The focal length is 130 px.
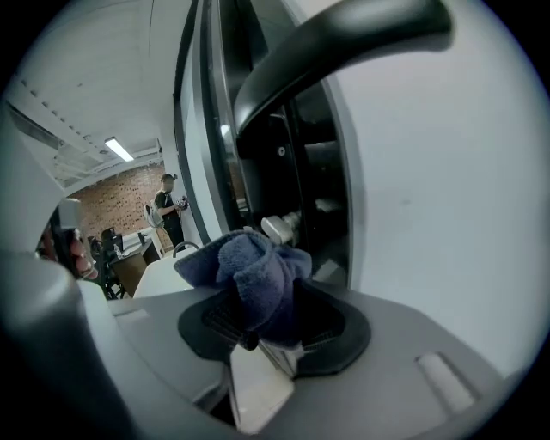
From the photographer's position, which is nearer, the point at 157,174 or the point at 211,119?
the point at 211,119

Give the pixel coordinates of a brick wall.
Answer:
[130, 202]

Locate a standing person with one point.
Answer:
(169, 209)

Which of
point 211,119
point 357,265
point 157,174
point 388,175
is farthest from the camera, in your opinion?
point 157,174

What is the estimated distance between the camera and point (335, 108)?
0.075 meters

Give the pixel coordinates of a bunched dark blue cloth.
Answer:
(255,278)

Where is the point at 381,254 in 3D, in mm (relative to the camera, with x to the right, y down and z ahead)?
(88, 33, 87)

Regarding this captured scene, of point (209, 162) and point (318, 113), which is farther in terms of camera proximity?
point (209, 162)

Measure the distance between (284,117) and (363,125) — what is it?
6.6 cm

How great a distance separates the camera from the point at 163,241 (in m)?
2.795

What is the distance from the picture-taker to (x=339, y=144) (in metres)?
0.082

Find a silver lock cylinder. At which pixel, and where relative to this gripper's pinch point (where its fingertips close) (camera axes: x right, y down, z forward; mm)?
[279, 228], offset (11, -42, 2)

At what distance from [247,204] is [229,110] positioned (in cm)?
10.6

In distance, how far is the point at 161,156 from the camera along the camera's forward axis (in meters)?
2.633

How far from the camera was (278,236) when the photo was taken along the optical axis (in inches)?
4.28

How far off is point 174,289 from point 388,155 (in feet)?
6.197

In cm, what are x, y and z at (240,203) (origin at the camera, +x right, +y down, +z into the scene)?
(-4.2, -1.5, 15.3)

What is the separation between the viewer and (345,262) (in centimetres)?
11.2

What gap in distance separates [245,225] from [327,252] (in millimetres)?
104

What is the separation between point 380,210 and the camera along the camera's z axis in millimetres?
81

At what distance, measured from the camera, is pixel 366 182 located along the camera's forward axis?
83 mm
